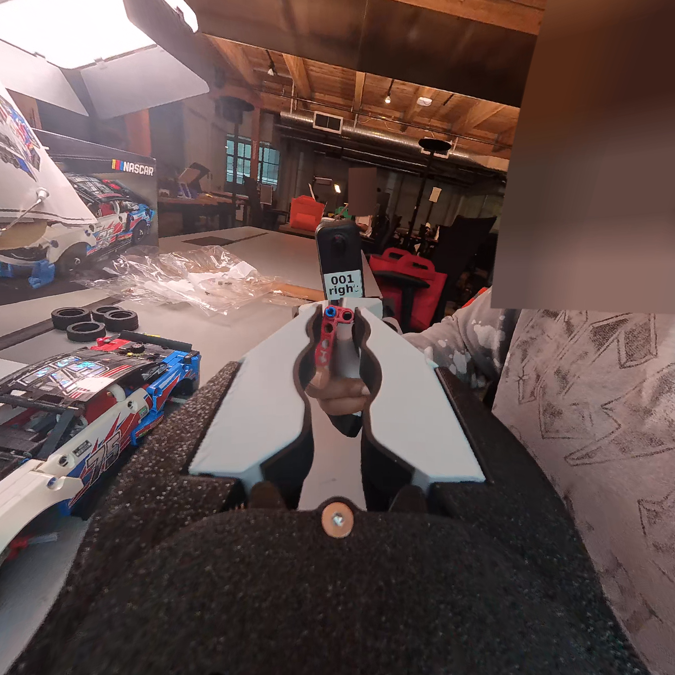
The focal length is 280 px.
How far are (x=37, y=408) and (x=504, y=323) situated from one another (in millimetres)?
465

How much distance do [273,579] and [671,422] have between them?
0.229 meters

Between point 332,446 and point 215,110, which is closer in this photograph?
point 332,446

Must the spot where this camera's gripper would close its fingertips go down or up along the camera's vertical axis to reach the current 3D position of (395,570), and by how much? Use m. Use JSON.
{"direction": "down", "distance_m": 0.052}

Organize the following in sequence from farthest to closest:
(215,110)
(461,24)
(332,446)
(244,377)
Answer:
1. (215,110)
2. (461,24)
3. (332,446)
4. (244,377)

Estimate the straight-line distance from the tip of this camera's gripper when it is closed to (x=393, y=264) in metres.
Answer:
1.136

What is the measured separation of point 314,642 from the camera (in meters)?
0.039

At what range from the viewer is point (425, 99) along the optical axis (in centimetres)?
483.1

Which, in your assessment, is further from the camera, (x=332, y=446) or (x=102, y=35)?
(x=102, y=35)

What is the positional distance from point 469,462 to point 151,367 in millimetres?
313

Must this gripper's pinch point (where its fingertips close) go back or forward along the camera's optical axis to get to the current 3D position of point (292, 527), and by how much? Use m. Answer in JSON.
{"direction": "back", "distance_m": 0.102}

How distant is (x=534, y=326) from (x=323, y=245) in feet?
0.752

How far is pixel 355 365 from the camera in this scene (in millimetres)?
241

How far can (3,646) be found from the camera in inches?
5.87

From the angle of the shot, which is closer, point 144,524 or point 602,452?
point 144,524

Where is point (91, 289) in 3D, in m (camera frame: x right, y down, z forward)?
(-0.496, -0.097, 0.570)

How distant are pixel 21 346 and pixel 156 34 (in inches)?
17.39

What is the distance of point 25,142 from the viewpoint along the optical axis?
0.330 m

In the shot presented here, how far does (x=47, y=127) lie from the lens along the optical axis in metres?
0.454

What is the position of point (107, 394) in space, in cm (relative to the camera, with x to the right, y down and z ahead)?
(-20.6, 5.1, 25.3)

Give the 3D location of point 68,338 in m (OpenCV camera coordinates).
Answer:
(-0.383, 0.002, 0.403)

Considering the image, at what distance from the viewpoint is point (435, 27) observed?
3.057 m

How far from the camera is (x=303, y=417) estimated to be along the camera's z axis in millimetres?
76

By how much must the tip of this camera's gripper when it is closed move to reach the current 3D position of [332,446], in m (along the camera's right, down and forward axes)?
(-0.005, 0.137, 0.166)

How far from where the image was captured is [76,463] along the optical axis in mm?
205

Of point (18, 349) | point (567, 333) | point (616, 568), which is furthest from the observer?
point (18, 349)

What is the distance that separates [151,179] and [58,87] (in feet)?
0.569
